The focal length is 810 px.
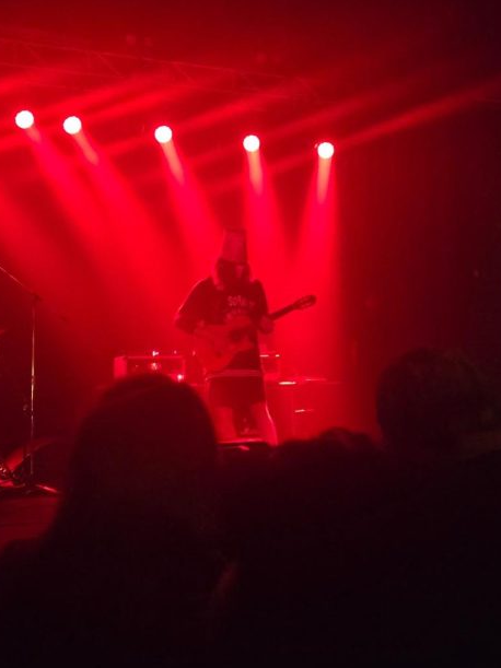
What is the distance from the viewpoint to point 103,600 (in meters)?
1.19

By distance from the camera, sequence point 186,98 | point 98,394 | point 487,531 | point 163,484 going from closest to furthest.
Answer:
point 487,531 < point 163,484 < point 98,394 < point 186,98

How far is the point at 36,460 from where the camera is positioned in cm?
647

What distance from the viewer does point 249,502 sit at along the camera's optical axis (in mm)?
1270

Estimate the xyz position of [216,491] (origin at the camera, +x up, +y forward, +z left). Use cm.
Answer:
(-25, 132, 6)

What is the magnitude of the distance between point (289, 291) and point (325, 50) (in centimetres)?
262

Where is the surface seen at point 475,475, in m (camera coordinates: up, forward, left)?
(-0.20, 1.15, -0.31)

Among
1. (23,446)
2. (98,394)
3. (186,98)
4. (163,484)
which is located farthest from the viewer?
(186,98)

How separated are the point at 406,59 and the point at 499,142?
1.82 meters

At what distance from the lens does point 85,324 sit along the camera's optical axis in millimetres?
8119

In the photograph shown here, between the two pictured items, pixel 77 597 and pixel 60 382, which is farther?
pixel 60 382

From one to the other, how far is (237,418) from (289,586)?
472cm

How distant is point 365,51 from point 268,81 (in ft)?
3.19

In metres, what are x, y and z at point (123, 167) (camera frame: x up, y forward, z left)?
(1.70, 8.16, 1.30)

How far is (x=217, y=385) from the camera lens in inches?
229

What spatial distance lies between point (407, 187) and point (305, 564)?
7756 millimetres

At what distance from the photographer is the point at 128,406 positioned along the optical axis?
1458 mm

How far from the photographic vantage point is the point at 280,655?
3.52 ft

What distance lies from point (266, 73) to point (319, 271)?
2256mm

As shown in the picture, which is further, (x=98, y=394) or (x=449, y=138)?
(x=449, y=138)

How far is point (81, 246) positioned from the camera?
810 cm

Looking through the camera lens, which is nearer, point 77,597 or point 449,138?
point 77,597

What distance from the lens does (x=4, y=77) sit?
683cm
